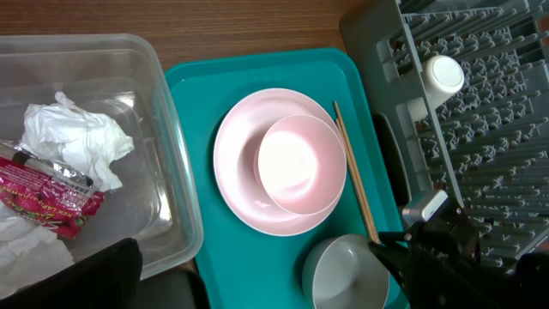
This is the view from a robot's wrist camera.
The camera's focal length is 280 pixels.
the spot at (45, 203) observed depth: 22.6 centimetres
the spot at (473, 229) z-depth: 27.3 centimetres
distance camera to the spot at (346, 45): 44.9 centimetres
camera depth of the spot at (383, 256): 32.5 centimetres
